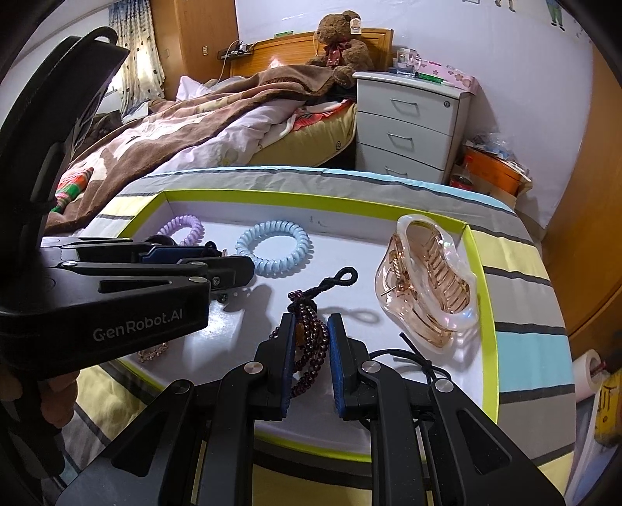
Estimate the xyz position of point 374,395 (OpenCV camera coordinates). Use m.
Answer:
(0.021, 0.043, 0.067)

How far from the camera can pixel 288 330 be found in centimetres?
9.8

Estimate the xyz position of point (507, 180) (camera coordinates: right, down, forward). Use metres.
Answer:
(0.842, -0.343, 0.715)

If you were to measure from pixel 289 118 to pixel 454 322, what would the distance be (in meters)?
0.841

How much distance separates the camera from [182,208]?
0.212 metres

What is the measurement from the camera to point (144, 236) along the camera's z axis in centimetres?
19.1

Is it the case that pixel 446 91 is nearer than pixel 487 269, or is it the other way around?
pixel 487 269

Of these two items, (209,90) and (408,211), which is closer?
(408,211)

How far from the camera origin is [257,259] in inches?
6.60

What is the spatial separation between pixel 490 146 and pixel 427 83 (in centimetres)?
47.9

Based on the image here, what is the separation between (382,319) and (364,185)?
0.154 metres

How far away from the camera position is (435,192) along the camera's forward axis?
0.749 feet

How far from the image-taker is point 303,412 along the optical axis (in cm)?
10.6

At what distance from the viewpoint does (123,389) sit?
0.355 feet

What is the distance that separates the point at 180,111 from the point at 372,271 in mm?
1434

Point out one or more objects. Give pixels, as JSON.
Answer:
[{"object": "thin black cord", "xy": [422, 362]}]

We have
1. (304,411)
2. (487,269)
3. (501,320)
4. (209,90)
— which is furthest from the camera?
(209,90)

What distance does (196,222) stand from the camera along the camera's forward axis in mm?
201
